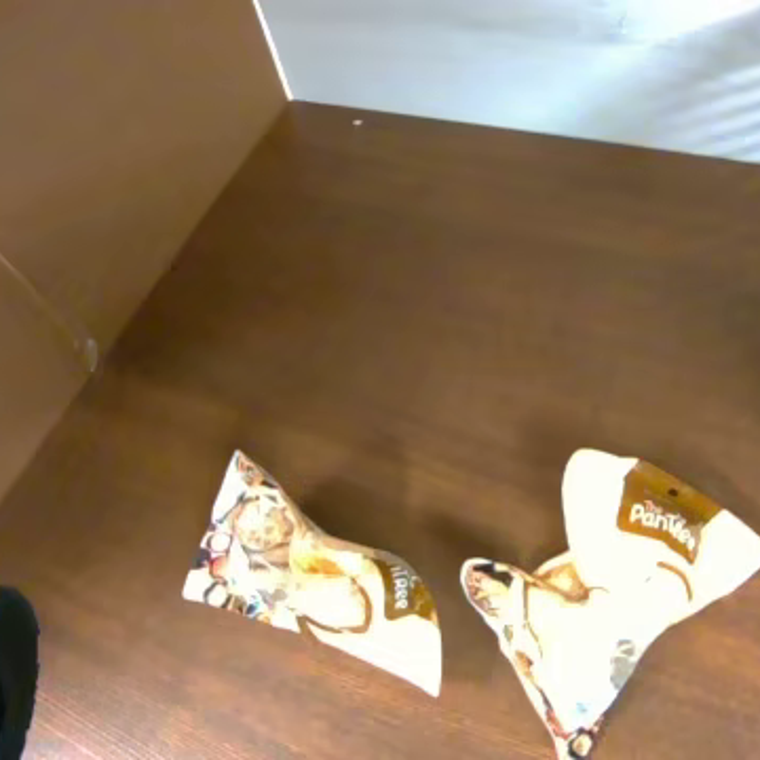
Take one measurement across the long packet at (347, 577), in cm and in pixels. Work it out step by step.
True size ≈ 18.2 cm
Edges: (210, 524), (436, 612)
Size in pixels = √((436 - 210)² + (612 - 524)²) = 243 px
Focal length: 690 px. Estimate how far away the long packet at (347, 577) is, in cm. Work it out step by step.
Depth = focal length × true size / size in pixels = 690 × 18.2 / 243 = 51.7 cm
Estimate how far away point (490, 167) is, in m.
0.753
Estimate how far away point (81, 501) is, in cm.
60.3
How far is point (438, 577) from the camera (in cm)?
52.4
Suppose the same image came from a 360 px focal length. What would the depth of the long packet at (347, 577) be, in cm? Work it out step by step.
Depth = focal length × true size / size in pixels = 360 × 18.2 / 243 = 27.0 cm
